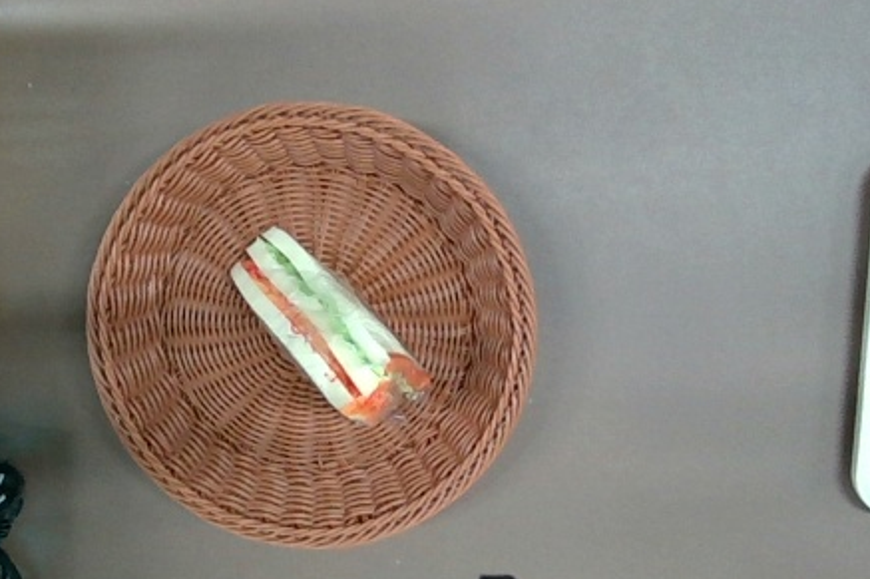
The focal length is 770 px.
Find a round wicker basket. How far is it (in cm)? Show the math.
Pixel: (182, 432)
Endpoints: (86, 325), (536, 325)
Size in the image = 536 − 86 = 450 px
True size ≈ 29.2 cm
Depth = focal length × true size ÷ size in the image = 770 × 29.2 ÷ 450 = 50.0 cm
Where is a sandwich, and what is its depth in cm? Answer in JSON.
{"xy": [331, 329], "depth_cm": 45.1}
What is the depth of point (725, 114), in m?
0.522
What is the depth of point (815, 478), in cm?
55.9
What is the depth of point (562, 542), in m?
0.574
